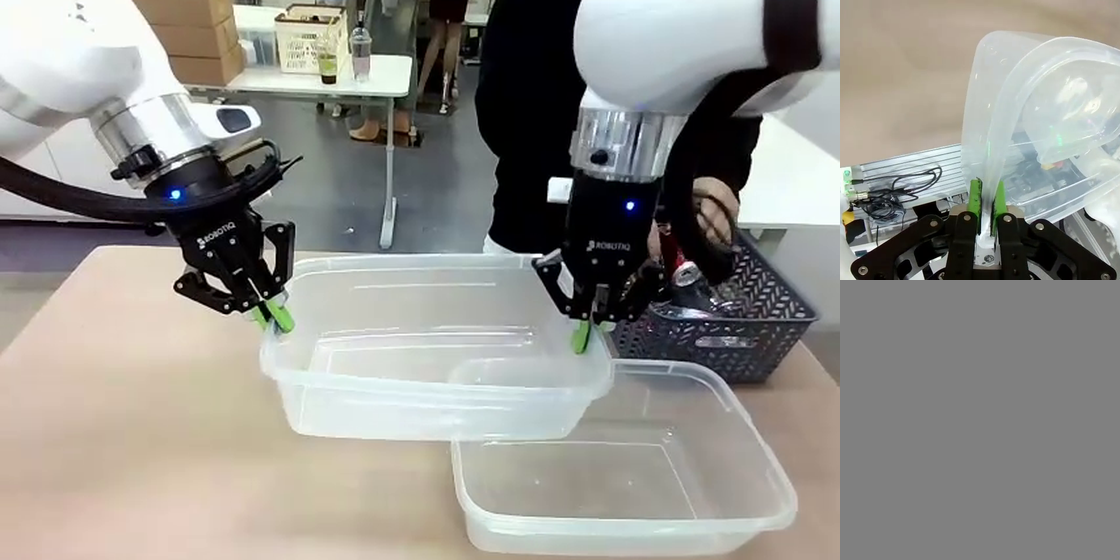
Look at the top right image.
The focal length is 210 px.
Less than 40 inches from the camera: is that where the point at (856,173) is? Return a boolean.
true
Can you tell if the point at (1108,28) is more than 20 inches away from the camera? Return a boolean.
false
Along the viewing direction, how far away is the point at (896,193) (inches)?
roughly 24.8 inches
is the point at (915,181) further away than 60 inches from cam
Return a boolean.
false
Please report the distance between the lens and the point at (949,195). Answer in inches.
roughly 33.2 inches
Which of the point at (883,185) or the point at (870,18) is the shorter distance from the camera?
the point at (870,18)
